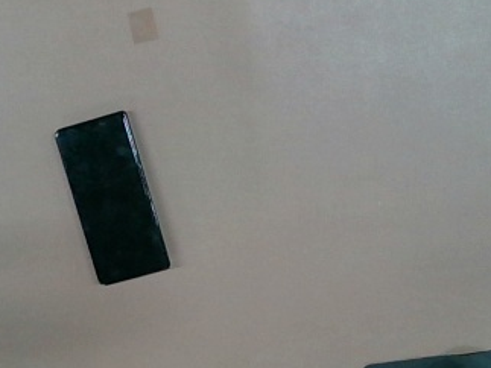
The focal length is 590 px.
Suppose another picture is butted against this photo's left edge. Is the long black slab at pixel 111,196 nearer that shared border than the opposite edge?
Yes.
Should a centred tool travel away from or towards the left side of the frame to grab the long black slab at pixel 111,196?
Towards.
